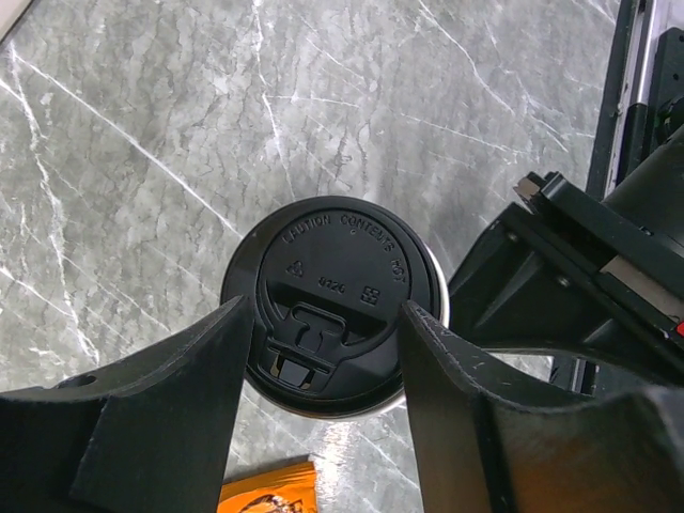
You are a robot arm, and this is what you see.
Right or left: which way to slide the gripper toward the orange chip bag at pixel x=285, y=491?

left

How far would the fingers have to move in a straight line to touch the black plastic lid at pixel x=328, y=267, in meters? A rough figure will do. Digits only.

0.02

